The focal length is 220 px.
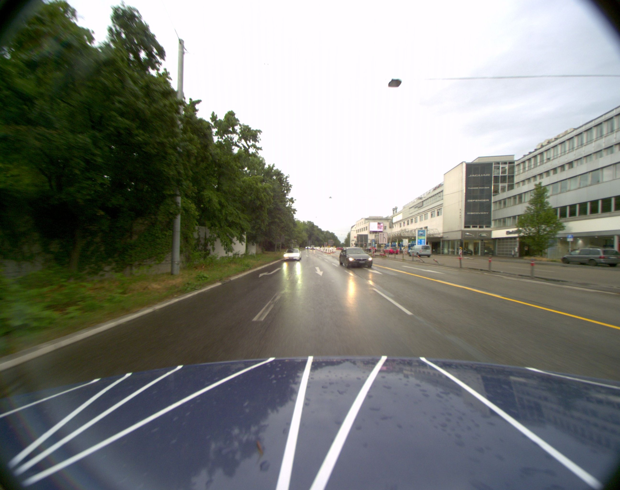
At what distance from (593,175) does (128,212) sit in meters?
47.1

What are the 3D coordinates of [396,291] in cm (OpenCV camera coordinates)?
(305, 157, 776)

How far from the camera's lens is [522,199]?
128 ft

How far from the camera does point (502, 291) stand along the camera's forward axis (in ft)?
25.5

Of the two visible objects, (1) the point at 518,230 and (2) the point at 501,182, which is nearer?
(1) the point at 518,230

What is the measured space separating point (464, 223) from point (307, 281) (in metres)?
46.4

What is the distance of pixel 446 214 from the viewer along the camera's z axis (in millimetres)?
50517

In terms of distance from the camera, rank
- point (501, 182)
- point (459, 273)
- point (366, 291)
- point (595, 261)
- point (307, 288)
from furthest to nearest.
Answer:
point (501, 182) > point (595, 261) > point (459, 273) > point (307, 288) > point (366, 291)

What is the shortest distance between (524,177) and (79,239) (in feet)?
195

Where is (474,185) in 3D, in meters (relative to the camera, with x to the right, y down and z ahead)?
(32.88, -12.39, 43.83)

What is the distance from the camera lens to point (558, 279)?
10571 millimetres

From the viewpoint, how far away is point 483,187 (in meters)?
43.4

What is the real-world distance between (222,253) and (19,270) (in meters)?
11.6

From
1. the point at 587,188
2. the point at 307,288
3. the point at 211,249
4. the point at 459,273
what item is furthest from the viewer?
the point at 587,188

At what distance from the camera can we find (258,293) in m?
8.12

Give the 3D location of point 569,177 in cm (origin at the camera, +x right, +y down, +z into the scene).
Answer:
(3320, -902, 2797)

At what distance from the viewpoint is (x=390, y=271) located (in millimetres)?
13836

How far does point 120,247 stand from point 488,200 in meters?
55.9

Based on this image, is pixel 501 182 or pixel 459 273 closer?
pixel 459 273

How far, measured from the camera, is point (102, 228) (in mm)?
7307

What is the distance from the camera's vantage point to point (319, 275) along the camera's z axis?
1249 centimetres

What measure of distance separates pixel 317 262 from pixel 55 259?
17.0 metres

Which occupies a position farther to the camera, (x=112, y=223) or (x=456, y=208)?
(x=456, y=208)
